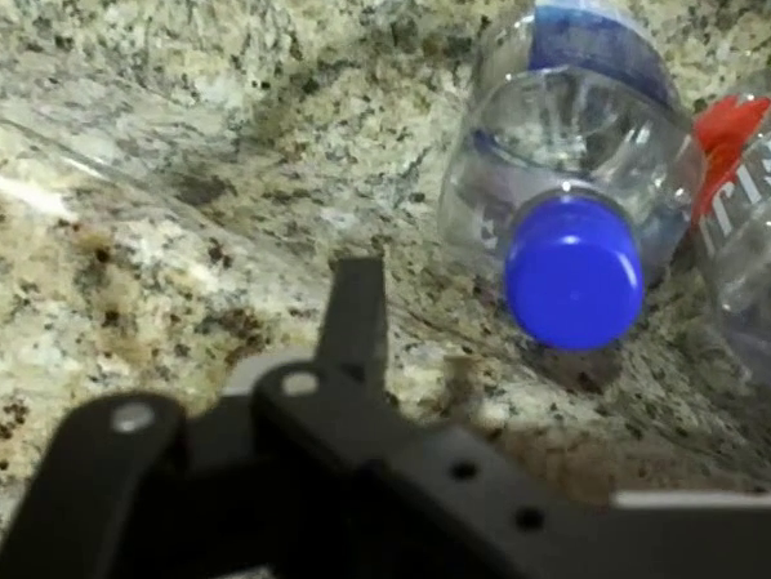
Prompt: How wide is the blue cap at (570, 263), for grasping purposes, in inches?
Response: Around 1.1 inches, I'd say.

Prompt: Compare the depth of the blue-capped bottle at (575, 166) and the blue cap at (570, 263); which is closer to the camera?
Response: Pretty sure it's the blue cap.

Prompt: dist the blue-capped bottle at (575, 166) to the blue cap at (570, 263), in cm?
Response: About 3.8 centimeters apart.

